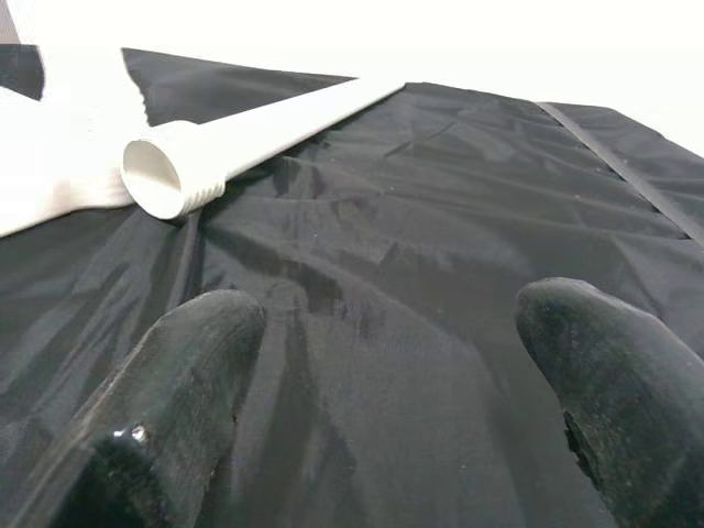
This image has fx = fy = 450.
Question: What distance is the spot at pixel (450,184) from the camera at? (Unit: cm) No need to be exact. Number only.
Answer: 33

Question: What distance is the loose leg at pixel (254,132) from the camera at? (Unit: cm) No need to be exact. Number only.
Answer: 31

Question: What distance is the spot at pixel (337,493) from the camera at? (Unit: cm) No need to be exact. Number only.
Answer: 15

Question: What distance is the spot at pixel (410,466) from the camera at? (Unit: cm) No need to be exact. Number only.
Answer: 16

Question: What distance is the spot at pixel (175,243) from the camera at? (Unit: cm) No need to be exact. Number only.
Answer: 25

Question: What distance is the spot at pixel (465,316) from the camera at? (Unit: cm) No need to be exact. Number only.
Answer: 22

